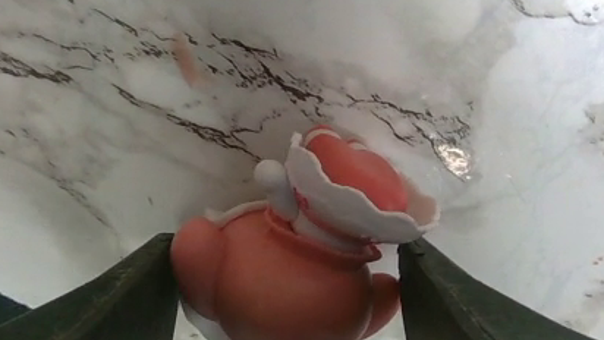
<question>How far is the pink toy seen at column 280, row 289 from where the picture was taken in centimetres? Digits only.</question>
<answer>12.1</answer>
